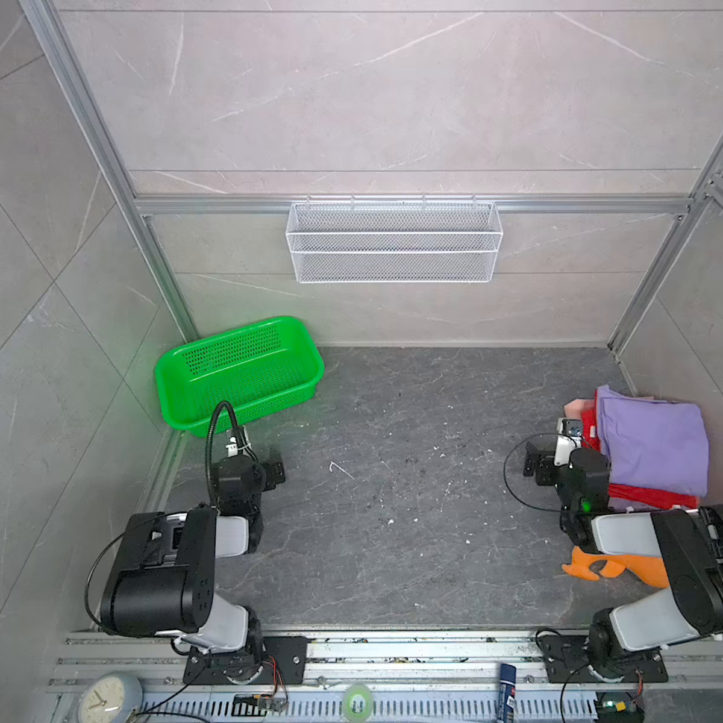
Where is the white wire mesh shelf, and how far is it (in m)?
(463, 253), 1.005 m
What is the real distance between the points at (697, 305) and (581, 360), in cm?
30.6
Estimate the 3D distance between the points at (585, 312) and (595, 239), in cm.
22.1
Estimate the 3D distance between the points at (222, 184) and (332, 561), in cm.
79.8
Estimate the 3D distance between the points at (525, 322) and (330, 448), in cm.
61.9
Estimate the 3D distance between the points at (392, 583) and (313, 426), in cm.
40.5
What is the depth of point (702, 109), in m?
0.811
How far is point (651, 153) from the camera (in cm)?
87.4
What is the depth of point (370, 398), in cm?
111.0
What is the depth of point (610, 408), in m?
0.939
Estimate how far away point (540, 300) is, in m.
1.143
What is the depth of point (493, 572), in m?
0.850
